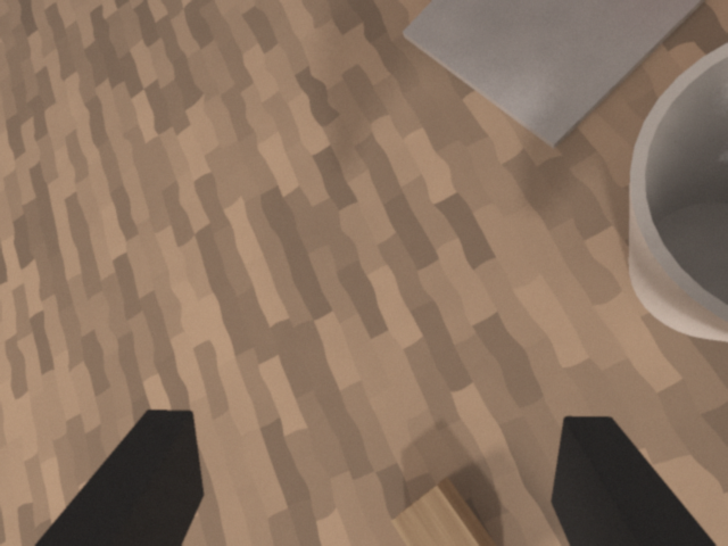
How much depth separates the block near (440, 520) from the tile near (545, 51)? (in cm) 4.0cm
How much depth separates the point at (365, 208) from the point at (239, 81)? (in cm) 4.4cm
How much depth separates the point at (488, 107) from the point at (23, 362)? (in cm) 6.3cm
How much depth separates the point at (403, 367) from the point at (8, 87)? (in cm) 13.8cm
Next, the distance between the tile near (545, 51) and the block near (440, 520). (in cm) 19.1cm
